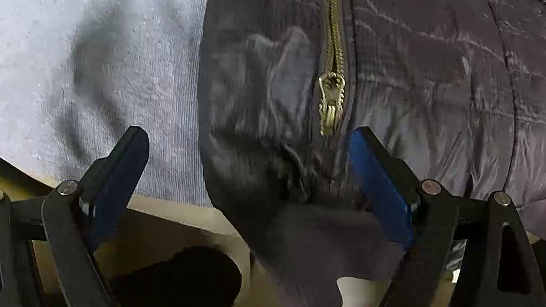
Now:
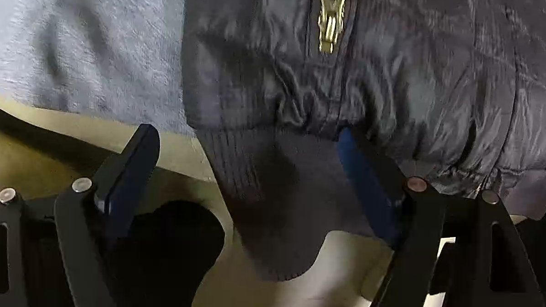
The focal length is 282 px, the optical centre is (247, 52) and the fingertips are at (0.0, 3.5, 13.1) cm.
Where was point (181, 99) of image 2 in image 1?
[198, 180]
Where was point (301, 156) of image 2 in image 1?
[310, 219]
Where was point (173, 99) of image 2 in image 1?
[191, 179]
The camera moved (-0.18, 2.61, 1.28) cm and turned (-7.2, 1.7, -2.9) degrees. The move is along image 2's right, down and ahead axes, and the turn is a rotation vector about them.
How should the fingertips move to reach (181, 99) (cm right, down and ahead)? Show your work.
Same point in image 1: (198, 180)
Lens distortion: too large to triangulate
Estimated depth: about 13.7 cm
Right of the camera = (x - centre x) * depth / focal length = (181 - 247) * 13.7 / 282 = -3.2 cm
Down from the camera = (y - centre y) * depth / focal length = (99 - 52) * 13.7 / 282 = 2.3 cm
Offset = (right, down, depth) - fingertips = (-3.2, 2.3, 13.7) - (0.0, 3.5, 13.1) = (-3.2, -1.2, 0.6) cm
Would the fingertips close on that exact spot? maybe
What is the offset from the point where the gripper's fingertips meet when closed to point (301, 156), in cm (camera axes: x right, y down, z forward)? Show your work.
Same point in image 1: (310, 219)
Lens distortion: too large to triangulate
Estimated depth: about 12.0 cm
Right of the camera: about 2.5 cm
Down from the camera: about 4.7 cm
Offset = (right, down, depth) - fingertips = (2.5, 4.7, 12.0) - (0.0, 3.5, 13.1) = (2.5, 1.2, -1.1) cm
Would the fingertips close on that exact spot? maybe
